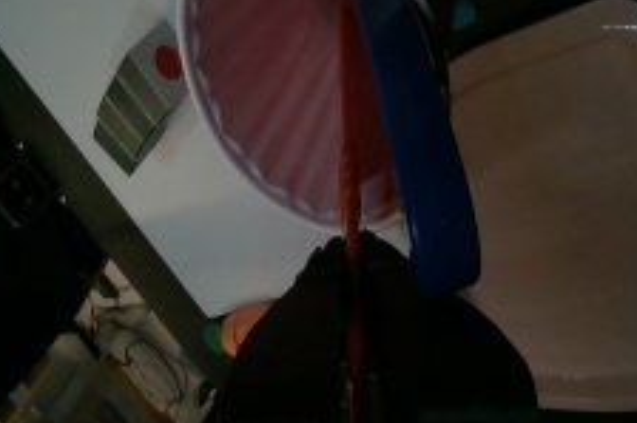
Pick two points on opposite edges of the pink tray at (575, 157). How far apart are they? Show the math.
Physical size ≈ 21.9 cm
Edges: (559, 14), (597, 409)
Size in the image = √((597 - 559)² + (409 - 14)²) = 397 px
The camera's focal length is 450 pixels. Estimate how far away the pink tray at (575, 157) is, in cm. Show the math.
Distance = focal length × physical size / size in the image = 450 × 21.9 / 397 = 24.8 cm
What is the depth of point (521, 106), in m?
0.23
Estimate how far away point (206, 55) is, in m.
0.18
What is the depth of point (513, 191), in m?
0.26
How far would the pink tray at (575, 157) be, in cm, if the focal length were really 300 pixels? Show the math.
Distance = focal length × physical size / size in the image = 300 × 21.9 / 397 = 16.5 cm
